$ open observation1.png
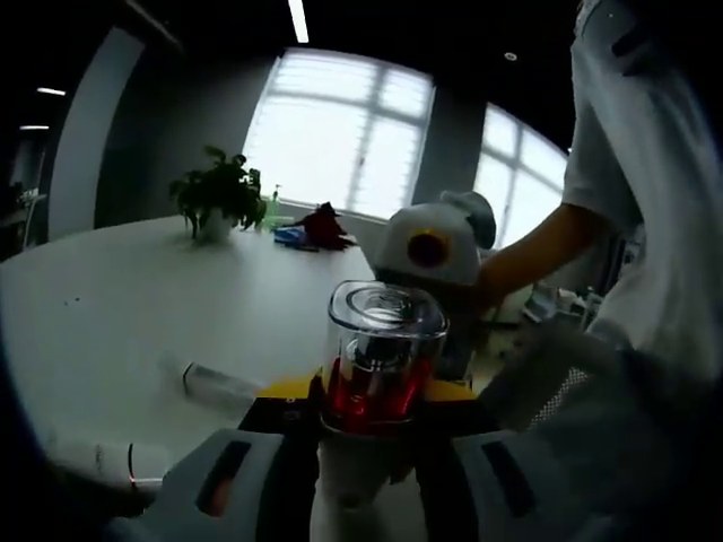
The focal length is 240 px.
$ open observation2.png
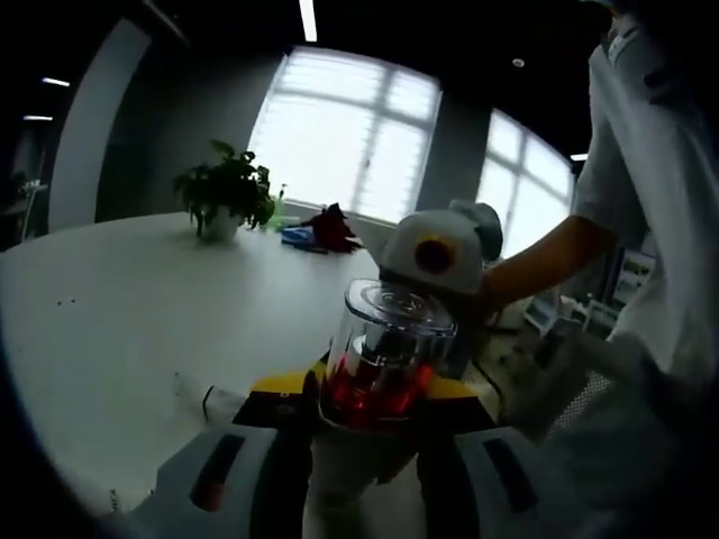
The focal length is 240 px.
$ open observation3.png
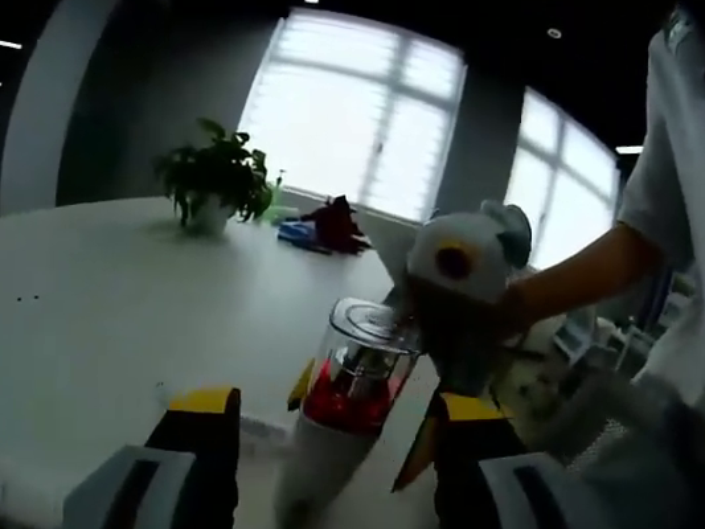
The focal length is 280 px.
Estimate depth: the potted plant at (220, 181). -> About 71 cm.
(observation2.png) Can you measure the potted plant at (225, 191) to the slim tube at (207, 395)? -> approx 69 cm
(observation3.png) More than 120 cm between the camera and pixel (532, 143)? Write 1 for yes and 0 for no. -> 1
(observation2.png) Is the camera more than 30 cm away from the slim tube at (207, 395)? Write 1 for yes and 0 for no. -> 0
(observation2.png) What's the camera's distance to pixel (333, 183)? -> Estimated at 222 cm.
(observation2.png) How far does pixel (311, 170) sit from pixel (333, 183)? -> 26 cm or so.
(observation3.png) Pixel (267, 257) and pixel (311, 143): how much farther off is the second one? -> Estimated 146 cm.
